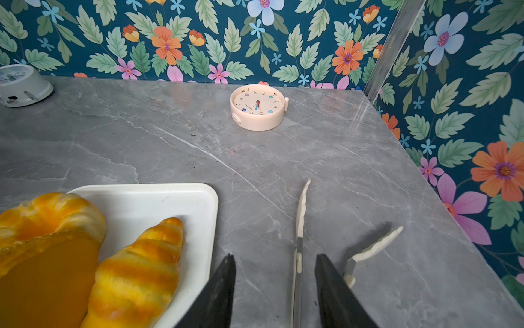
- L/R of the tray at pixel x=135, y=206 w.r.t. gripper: left
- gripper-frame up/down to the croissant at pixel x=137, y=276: 86 mm down
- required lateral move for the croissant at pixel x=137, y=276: left
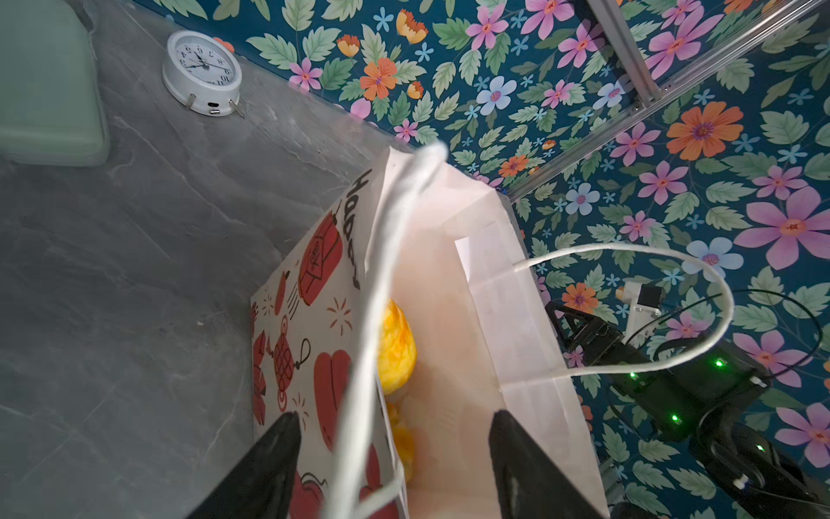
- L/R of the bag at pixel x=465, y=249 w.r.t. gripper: right
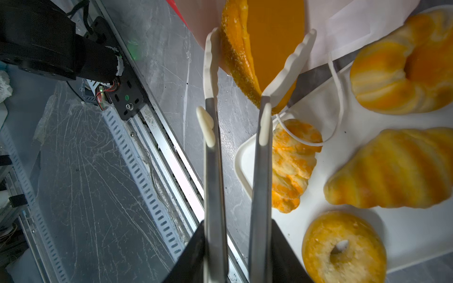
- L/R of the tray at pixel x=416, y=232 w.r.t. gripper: right
